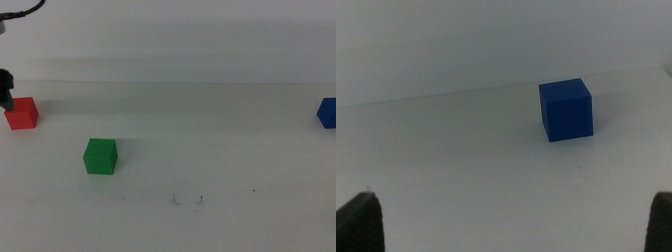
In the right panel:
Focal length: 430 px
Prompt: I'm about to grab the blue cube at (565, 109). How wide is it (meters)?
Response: Close to 0.053 m.

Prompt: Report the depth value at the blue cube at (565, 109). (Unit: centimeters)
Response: Its depth is about 46.9 cm.

